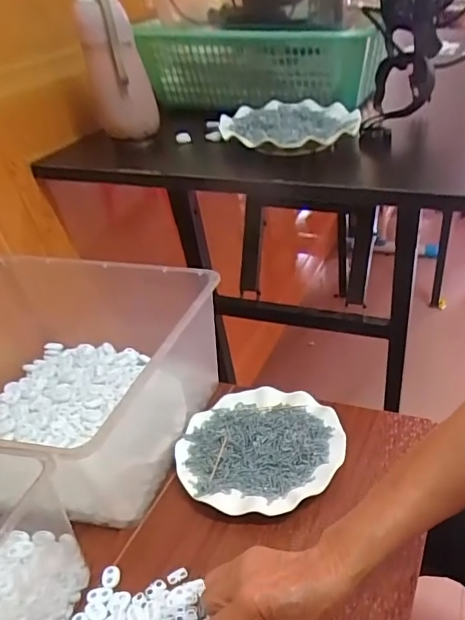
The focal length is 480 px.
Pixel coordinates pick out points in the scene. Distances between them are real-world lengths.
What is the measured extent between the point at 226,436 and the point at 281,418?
0.068 meters

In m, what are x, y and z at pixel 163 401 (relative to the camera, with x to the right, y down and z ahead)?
(-0.074, 0.110, 0.562)

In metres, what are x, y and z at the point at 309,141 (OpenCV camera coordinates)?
(0.106, -0.192, 0.681)

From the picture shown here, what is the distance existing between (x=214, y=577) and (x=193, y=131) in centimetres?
64.6

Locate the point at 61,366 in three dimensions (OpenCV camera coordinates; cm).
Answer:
(-21.6, 8.9, 69.7)

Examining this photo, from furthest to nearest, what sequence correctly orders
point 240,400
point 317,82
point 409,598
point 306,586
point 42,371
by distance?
1. point 317,82
2. point 42,371
3. point 240,400
4. point 409,598
5. point 306,586

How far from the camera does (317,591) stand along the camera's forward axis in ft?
0.973

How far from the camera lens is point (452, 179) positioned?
4.944ft

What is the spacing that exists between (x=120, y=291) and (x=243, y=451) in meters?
0.283

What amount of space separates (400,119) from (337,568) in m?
0.625

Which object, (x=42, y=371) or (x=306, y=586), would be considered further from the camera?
(x=42, y=371)

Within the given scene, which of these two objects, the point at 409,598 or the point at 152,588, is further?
the point at 152,588

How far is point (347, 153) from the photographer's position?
690 mm

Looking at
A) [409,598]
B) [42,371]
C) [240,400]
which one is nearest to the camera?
[409,598]

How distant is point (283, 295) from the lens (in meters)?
2.195

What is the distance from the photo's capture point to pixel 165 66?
3.019 ft

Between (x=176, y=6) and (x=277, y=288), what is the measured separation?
1311mm

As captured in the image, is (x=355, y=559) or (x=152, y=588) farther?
(x=152, y=588)

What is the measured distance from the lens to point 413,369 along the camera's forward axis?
1.821 m

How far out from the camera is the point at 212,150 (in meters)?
0.791

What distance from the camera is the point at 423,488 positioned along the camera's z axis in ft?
1.039

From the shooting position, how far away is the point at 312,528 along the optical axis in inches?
17.13

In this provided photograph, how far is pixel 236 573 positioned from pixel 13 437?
1.192 feet
